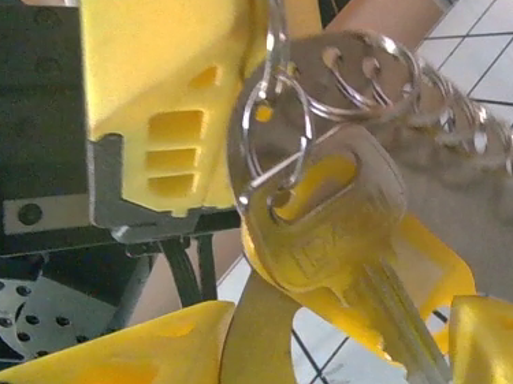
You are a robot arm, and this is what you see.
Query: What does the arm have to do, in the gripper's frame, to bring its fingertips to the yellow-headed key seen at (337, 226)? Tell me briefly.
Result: Go 0.1 cm left, 1.4 cm up and 0.9 cm forward.
